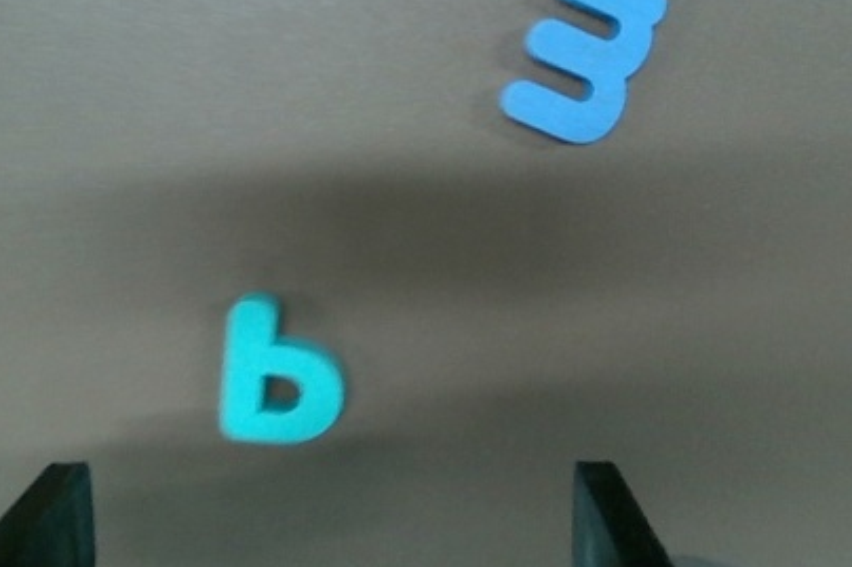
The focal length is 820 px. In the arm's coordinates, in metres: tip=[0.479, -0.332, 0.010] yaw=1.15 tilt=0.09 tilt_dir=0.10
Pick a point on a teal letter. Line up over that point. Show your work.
Teal letter: pixel (256, 353)
Spot straight below the gripper: (336, 432)
Gap right in the picture ≈ -0.017 m
Gap up in the picture ≈ 0.022 m
Picture right, in the arm's axes = (cos(yaw), sin(yaw)) = (cos(1.15), sin(1.15)) = (0.408, 0.913)
Picture up, in the arm's axes = (-sin(yaw), cos(yaw)) = (-0.913, 0.408)
Move = gap right × picture right + gap up × picture up = -0.017 × (0.408, 0.913) + 0.022 × (-0.913, 0.408) = (-0.027, -0.007) m
New position = tip + move = (0.479, -0.332) + (-0.027, -0.007) = (0.452, -0.339) m
Length of the move = √((-0.027)² + (-0.007)²) = 0.028 m
Lined up before the move (within 0.02 m)? 0.028 ≥ 0.02, so no
